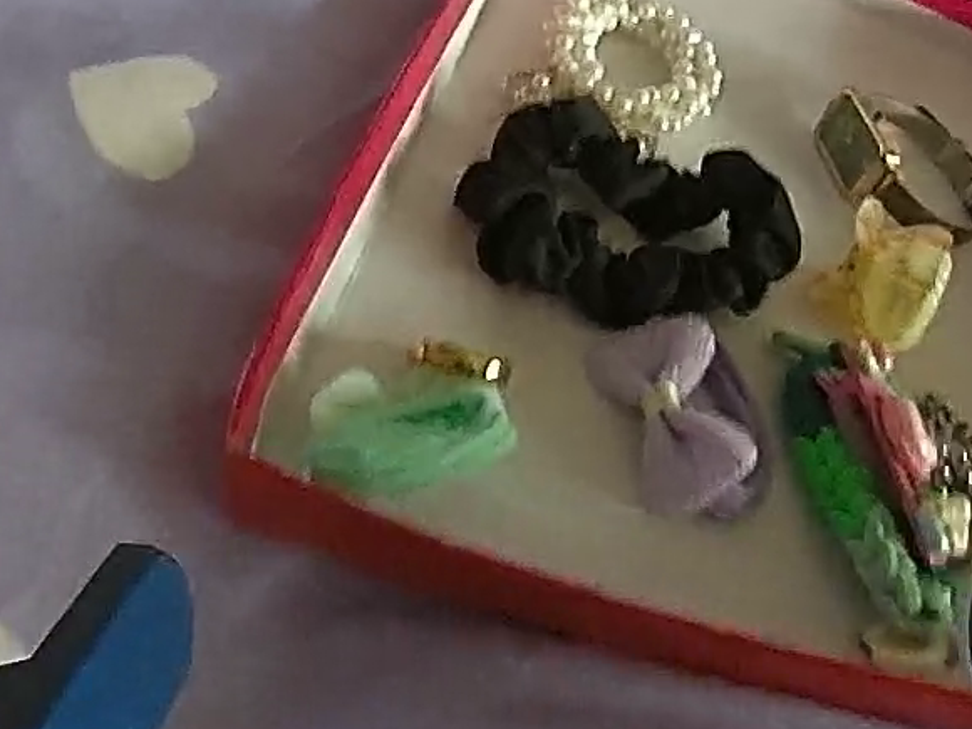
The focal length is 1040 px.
Input: If the image is rotated 180 degrees, which side of the black scrunchie does the watch end up on: right or left?
Output: Left.
Input: To reach the black scrunchie starting at the watch, which would be the wrong way to move in the image, left or right?
Output: Right.
